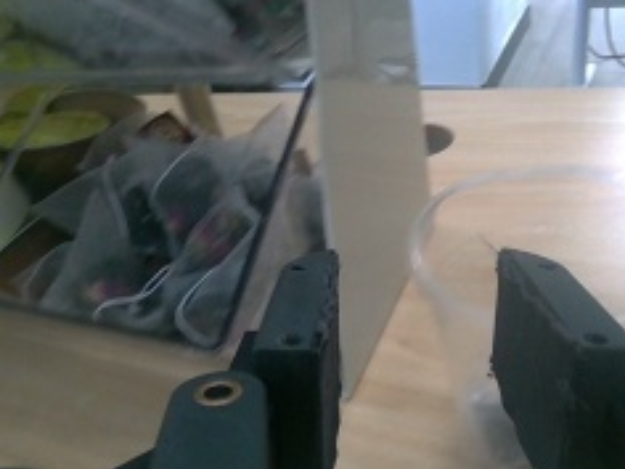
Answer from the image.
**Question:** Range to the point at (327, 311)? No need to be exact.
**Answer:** 3 in.

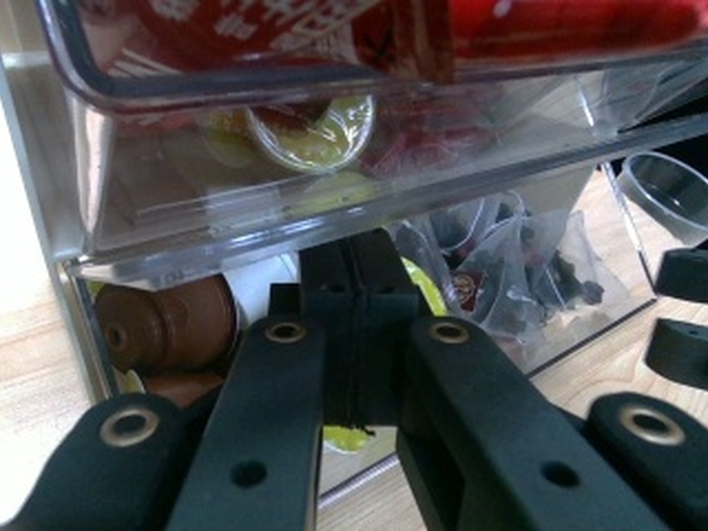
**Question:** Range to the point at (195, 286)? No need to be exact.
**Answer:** 7 in.

